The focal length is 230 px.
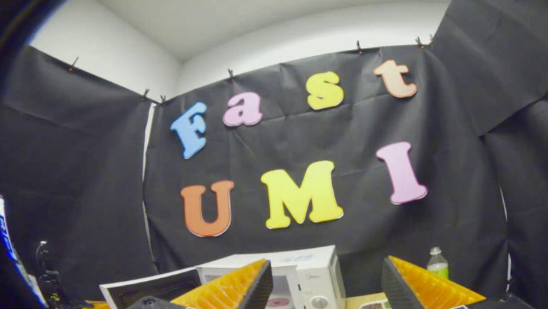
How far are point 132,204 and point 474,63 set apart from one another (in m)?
1.922

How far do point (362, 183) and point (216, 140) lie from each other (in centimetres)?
79.2

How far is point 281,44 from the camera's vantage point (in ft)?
5.724

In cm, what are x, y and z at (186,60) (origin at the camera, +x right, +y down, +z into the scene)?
(-108.3, -124.5, 228.2)

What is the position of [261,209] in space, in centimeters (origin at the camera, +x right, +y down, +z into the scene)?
(-6.4, 27.9, 98.9)

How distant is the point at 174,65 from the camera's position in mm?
2163

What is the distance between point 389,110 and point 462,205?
0.605 m

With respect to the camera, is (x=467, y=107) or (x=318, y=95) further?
(x=318, y=95)

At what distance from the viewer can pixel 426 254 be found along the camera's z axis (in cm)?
64.1

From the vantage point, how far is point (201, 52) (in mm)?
2245

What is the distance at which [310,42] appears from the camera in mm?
1639

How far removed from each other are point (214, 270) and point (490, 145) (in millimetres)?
1185

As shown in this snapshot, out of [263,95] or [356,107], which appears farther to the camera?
[263,95]

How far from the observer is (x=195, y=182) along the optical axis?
1.123 metres

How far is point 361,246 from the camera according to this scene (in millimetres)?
763

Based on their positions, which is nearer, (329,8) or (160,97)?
(160,97)

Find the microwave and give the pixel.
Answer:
(288, 291)

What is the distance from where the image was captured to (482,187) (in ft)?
2.015
